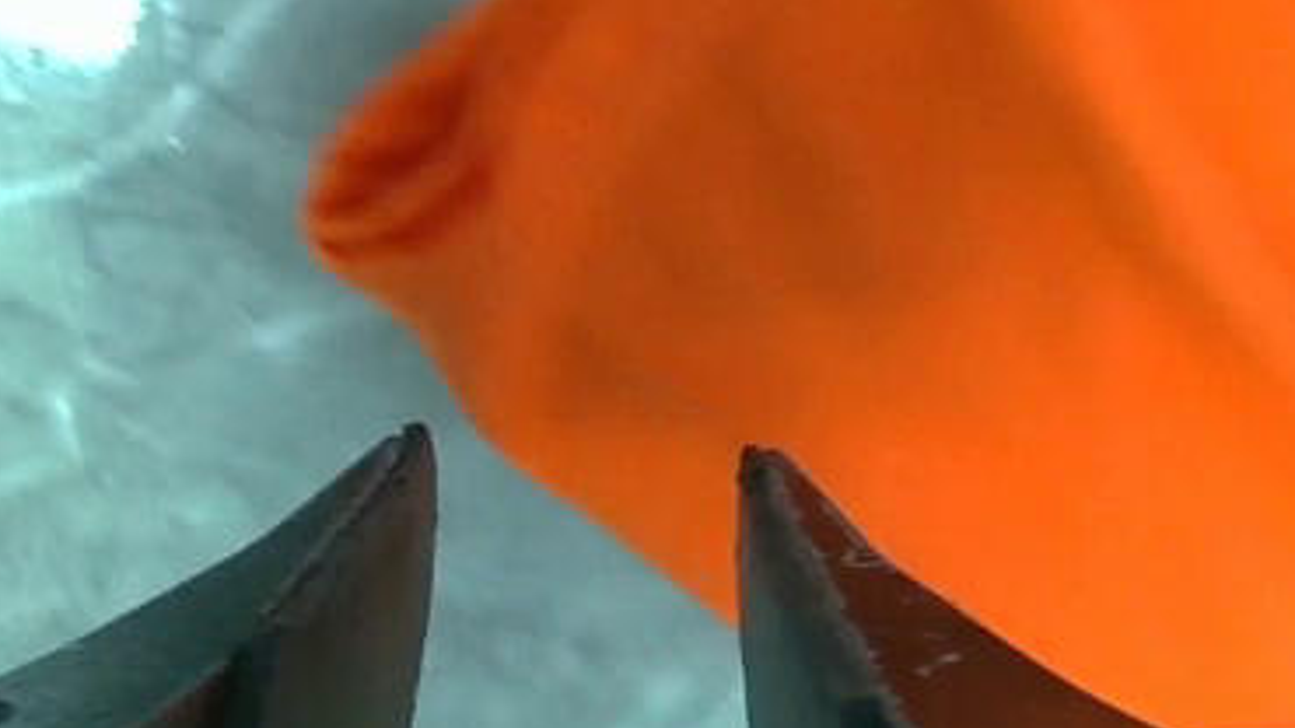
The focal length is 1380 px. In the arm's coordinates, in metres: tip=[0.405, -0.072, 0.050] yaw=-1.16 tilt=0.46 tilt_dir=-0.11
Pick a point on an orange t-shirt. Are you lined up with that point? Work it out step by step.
Orange t-shirt: at (1146, 99)
Spot straight below the gripper: (541, 345)
Offset right in the image ≈ 0.077 m
Offset up in the image ≈ 0.030 m
Image right, in the arm's axes = (cos(yaw), sin(yaw)) = (cos(-1.16), sin(-1.16)) = (0.399, -0.917)
Image up, in the arm's axes = (-sin(yaw), cos(yaw)) = (0.917, 0.399)
Move = offset right × image right + offset up × image up = 0.077 × (0.399, -0.917) + 0.030 × (0.917, 0.399) = (0.058, -0.059) m
New position = tip + move = (0.405, -0.072) + (0.058, -0.059) = (0.463, -0.131) m
Length of the move = √(0.058² + (-0.059)²) = 0.083 m
Lined up (within 0.02 m)? 0.083 ≥ 0.02, so no
